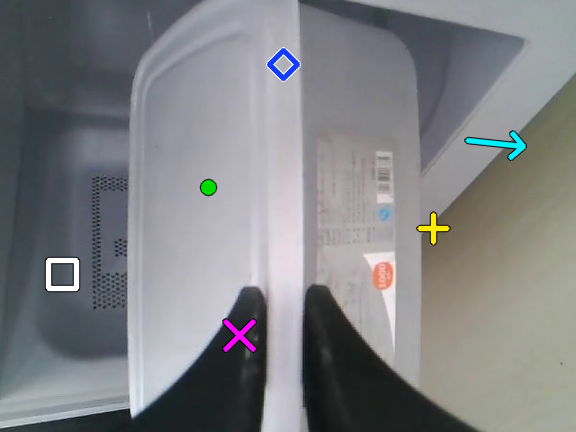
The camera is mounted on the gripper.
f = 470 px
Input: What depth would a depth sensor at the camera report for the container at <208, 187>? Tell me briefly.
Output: Roughly 15.4 cm from the viewpoint.
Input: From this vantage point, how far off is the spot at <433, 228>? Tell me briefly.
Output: About 26.3 cm from the camera.
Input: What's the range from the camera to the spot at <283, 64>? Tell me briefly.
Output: 12.6 cm, roughly.
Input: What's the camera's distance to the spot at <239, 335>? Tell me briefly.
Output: It's roughly 9.2 cm from the lens.
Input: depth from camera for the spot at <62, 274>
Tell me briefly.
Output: 37.0 cm.
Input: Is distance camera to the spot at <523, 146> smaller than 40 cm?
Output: Yes
